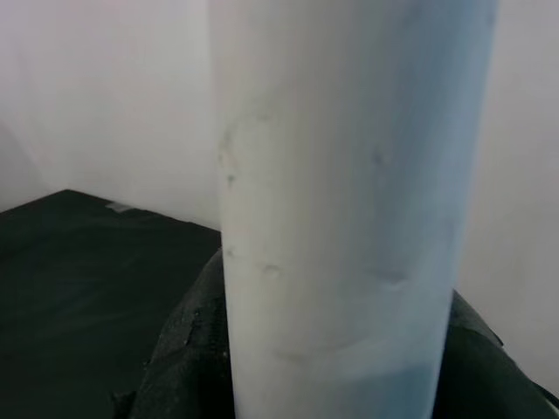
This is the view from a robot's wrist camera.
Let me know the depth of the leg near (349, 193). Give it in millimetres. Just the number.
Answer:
51
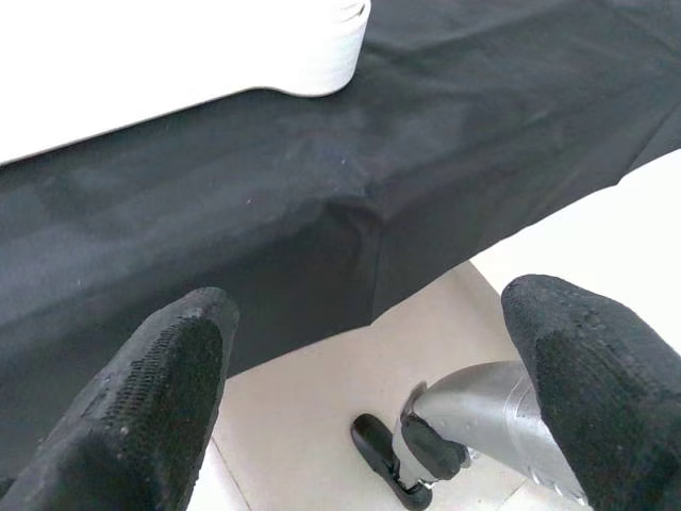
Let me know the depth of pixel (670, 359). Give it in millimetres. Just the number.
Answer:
64
